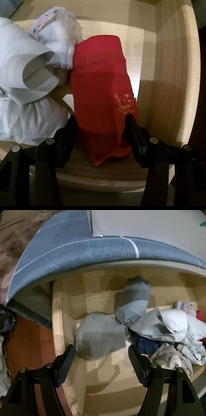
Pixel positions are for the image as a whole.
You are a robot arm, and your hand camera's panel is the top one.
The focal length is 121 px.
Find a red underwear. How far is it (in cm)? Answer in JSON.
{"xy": [101, 91], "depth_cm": 10.0}
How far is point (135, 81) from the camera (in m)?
0.130
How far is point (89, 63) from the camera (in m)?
0.105
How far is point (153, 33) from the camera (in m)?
0.130
